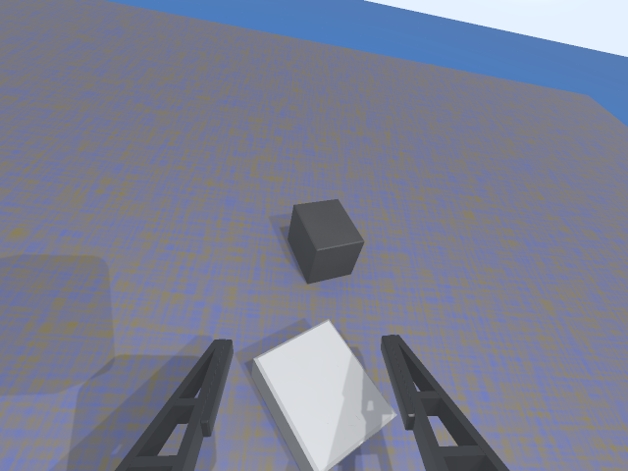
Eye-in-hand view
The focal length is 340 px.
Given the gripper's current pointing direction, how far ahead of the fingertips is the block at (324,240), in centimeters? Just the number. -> 4.6
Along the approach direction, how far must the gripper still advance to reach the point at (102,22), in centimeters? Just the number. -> 32.8
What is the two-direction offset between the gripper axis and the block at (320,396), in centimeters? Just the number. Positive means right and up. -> 0.4, -1.3
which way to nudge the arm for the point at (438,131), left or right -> right
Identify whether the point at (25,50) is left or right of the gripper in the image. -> left
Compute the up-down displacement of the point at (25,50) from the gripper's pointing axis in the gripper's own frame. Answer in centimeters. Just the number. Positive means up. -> 12.4
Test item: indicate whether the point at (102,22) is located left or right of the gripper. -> left
